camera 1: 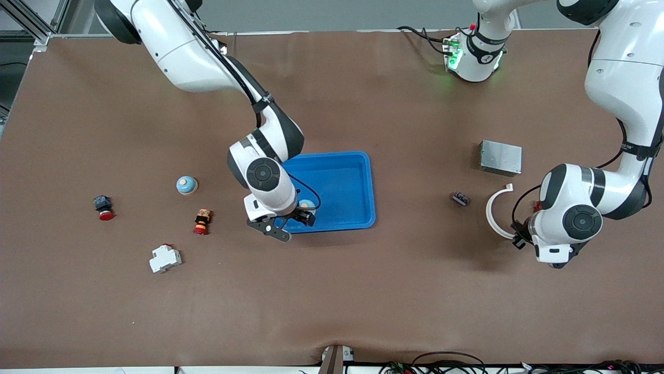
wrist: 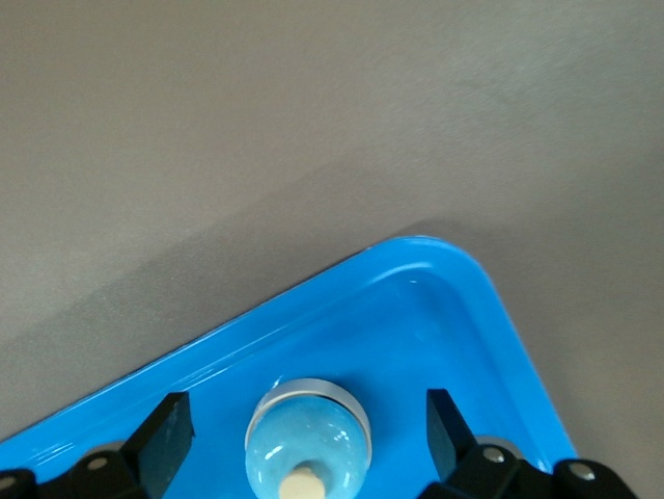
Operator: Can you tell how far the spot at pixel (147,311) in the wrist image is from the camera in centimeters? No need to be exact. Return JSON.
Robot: {"answer_cm": 21}
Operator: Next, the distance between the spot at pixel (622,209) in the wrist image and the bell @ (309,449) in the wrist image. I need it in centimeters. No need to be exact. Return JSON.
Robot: {"answer_cm": 19}
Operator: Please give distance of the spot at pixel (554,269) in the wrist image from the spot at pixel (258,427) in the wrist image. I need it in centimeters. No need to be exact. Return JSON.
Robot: {"answer_cm": 16}
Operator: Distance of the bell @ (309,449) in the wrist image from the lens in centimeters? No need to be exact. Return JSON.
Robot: {"answer_cm": 18}
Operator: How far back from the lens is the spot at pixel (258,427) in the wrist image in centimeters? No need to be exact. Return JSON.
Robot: {"answer_cm": 19}
